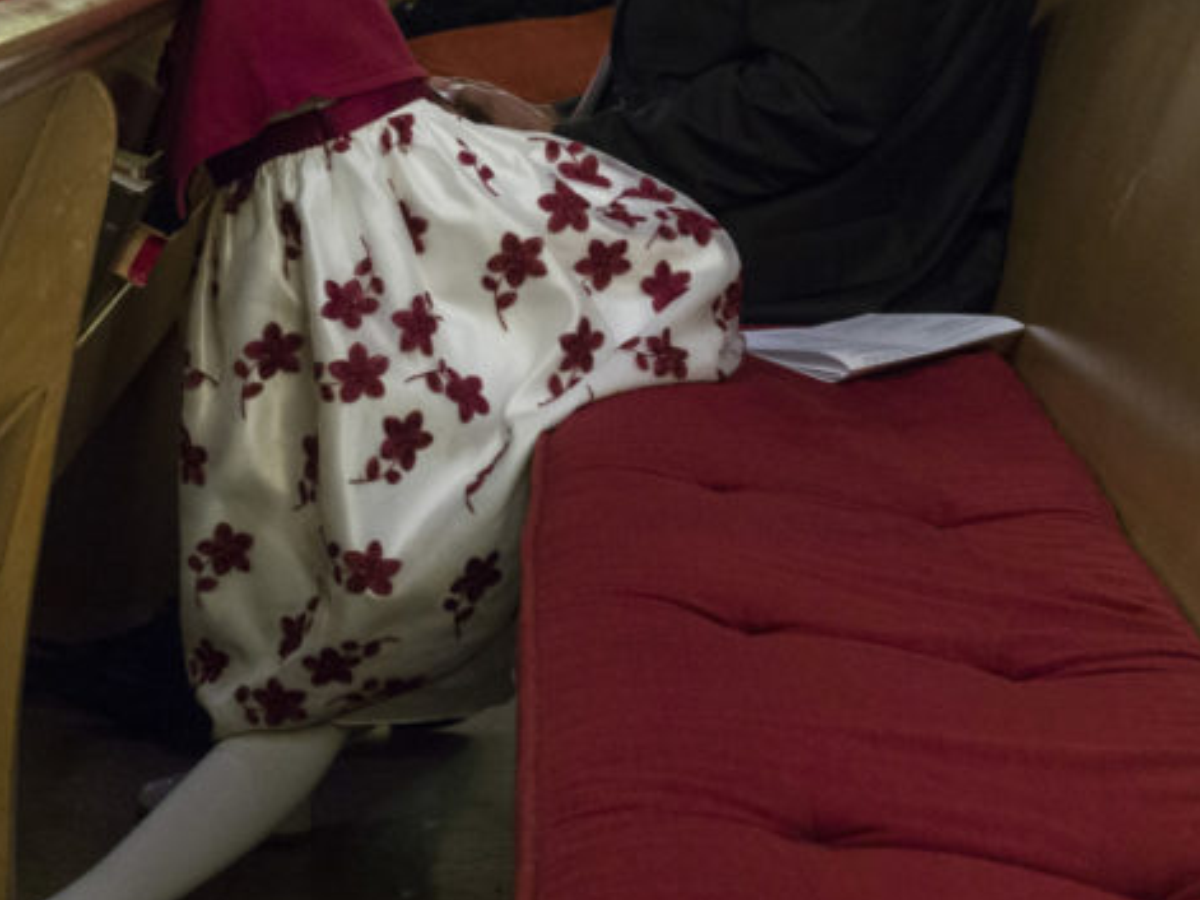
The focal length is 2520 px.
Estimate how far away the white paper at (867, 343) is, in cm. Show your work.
Edge pixels: (750, 356), (1022, 322)
Actual size ~ 28.9 cm
Size in the image = sqrt((1022 - 750)**2 + (356 - 322)**2) = 274 px
Distance from the camera = focal length * actual size / size in the image = 2520 * 28.9 / 274 = 265.8 cm
